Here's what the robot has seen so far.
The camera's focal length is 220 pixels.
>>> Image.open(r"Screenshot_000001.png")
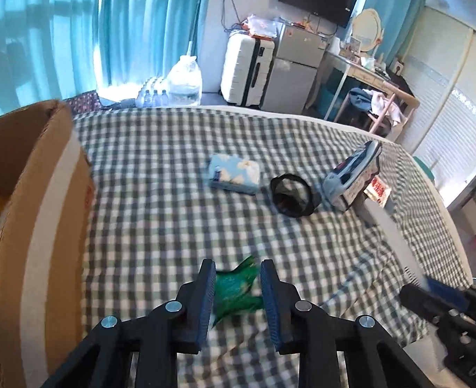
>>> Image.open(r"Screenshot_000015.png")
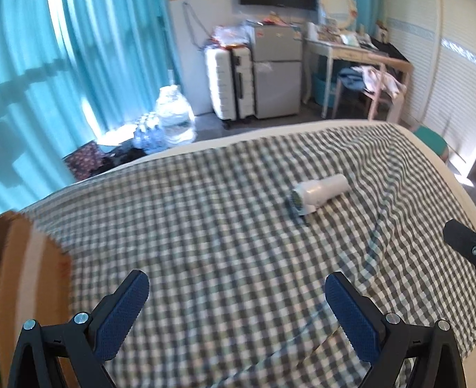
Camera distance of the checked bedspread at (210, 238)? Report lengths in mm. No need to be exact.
approx. 289 mm
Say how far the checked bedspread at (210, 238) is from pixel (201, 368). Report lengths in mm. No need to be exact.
approx. 171 mm
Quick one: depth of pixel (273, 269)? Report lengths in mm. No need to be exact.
approx. 249 mm
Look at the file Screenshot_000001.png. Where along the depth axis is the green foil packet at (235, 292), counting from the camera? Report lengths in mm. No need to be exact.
approx. 192 mm
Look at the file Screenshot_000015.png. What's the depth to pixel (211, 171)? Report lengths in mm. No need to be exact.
approx. 360 mm
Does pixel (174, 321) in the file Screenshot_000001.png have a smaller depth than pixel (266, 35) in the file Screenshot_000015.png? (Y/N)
Y
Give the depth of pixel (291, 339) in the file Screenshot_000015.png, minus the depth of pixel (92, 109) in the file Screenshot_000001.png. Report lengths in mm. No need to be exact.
-1002 mm
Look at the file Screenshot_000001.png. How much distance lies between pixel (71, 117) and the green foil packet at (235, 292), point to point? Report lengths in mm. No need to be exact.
approx. 254 mm
